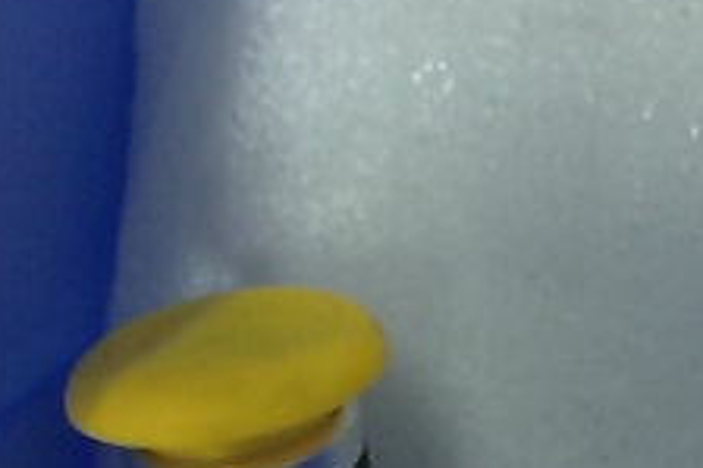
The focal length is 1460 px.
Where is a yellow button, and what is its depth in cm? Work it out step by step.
Position in the image: (230, 384)
Endpoints: (72, 416), (388, 353)
Size in the image = √((388 - 72)² + (416 - 353)²) = 322 px
Real size ≈ 3.9 cm
Depth = focal length · real size / size in the image = 1460 · 3.9 / 322 = 17.7 cm
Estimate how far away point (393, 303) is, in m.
0.203
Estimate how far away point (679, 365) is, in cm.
20.2
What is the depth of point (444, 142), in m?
0.198
